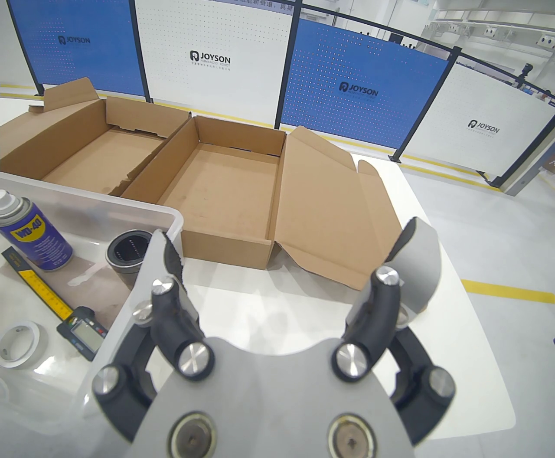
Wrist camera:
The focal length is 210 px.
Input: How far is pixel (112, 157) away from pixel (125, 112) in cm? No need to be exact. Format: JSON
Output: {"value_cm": 13}
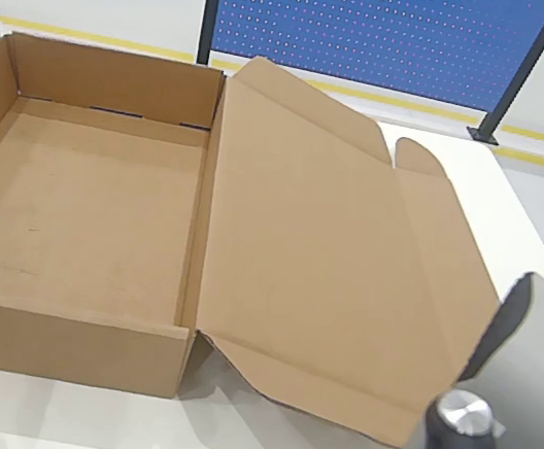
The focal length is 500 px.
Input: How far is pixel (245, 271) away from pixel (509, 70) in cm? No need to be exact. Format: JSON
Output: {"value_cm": 258}
